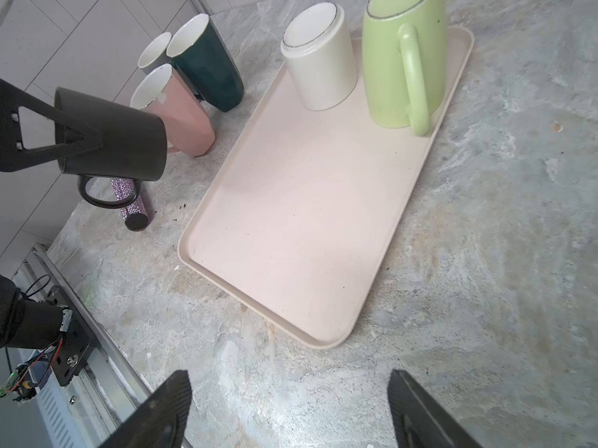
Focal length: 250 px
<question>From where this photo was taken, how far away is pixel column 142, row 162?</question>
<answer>Looks like 29.7 cm.</answer>
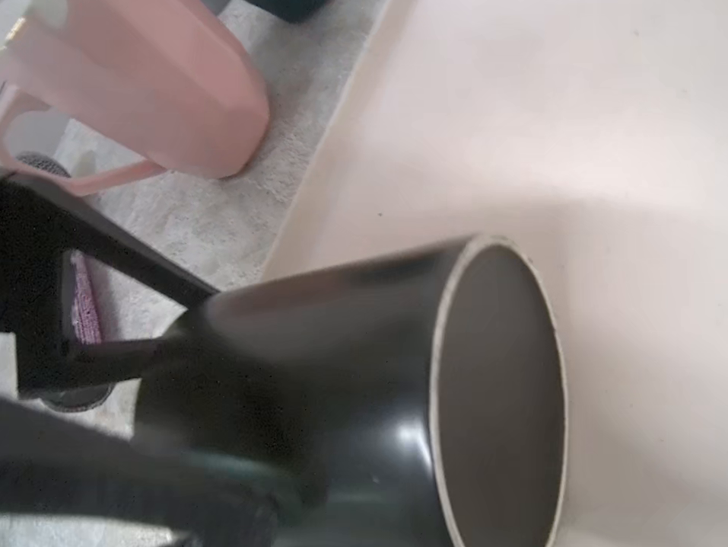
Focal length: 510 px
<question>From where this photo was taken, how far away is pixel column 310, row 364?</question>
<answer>Looks like 10.5 cm.</answer>
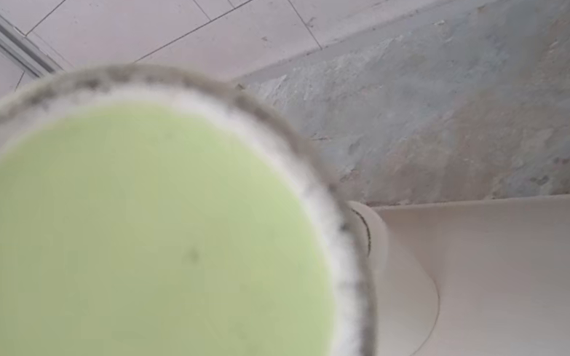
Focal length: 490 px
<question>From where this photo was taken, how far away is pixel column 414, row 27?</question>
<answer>Looks like 52.8 cm.</answer>
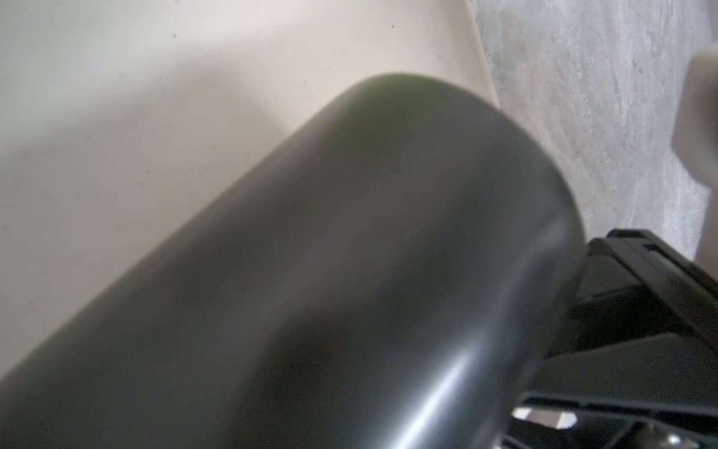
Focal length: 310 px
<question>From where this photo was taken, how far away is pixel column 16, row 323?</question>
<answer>Looks like 7.4 cm.</answer>
